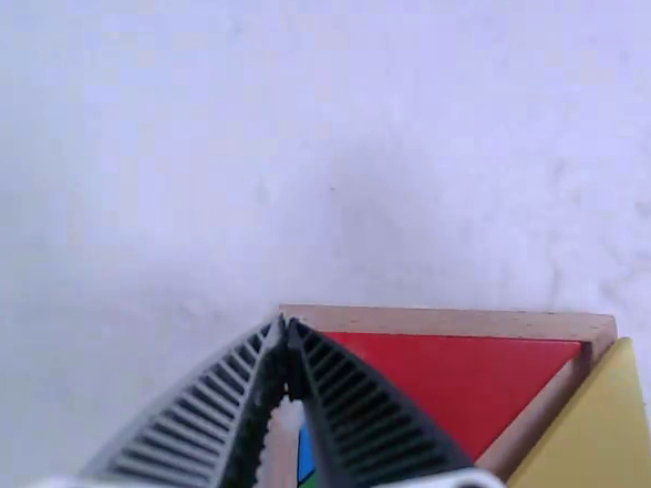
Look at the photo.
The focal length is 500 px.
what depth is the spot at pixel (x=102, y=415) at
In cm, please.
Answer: Estimated at 17.4 cm.
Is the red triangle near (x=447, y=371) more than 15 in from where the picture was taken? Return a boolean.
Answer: False
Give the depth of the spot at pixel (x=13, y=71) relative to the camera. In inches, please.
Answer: About 8.3 in.
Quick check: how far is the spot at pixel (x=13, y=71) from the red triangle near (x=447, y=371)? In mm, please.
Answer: 215 mm
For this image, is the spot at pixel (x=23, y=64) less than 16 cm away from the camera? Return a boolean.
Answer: False
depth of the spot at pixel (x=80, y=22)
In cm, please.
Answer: Around 21.8 cm.
